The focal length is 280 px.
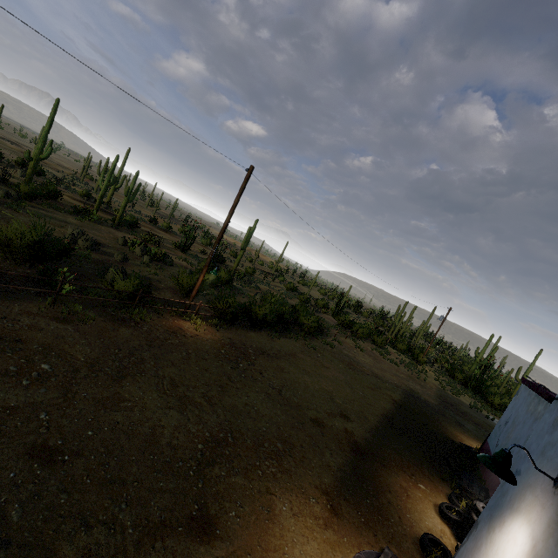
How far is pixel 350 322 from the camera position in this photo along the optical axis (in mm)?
31672

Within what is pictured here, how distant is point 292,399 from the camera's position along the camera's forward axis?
9984 mm

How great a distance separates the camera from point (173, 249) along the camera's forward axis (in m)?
35.9

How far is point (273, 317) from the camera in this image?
648 inches

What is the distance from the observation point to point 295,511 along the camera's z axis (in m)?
5.68

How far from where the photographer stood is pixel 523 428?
33.1ft

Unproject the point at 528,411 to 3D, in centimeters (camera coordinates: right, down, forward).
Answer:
(941, 497, 1051)

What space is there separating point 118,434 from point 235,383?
4.18 metres

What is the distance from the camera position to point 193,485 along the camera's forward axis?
5203mm

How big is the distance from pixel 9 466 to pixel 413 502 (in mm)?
9071

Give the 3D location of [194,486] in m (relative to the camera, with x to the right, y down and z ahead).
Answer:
(-1.57, 3.86, 5.21)

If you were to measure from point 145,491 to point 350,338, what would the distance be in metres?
25.3

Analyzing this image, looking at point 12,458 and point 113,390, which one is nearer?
point 12,458

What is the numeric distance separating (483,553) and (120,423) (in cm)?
655

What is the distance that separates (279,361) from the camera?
42.8ft

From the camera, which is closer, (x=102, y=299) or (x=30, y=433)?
(x=30, y=433)

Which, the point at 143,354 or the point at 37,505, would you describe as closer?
the point at 37,505

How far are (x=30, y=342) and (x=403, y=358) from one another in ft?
113

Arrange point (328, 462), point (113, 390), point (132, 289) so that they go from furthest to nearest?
point (132, 289) > point (328, 462) > point (113, 390)

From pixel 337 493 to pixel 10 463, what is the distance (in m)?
6.44

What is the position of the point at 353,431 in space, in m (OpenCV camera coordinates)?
(2.62, 5.35, 9.81)

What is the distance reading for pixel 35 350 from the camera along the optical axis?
22.1 feet

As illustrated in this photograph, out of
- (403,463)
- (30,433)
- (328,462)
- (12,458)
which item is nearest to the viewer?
(12,458)
